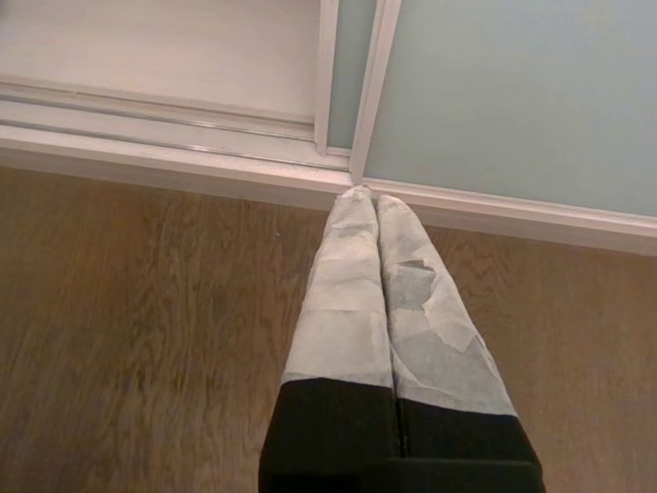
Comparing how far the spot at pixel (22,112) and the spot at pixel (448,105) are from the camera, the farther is the spot at pixel (22,112).
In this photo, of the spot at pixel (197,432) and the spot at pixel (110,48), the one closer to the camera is the spot at pixel (197,432).
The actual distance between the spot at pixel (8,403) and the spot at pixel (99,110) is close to 39.6cm.
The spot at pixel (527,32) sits 44.1cm from the camera.
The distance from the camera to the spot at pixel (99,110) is 71.2cm.
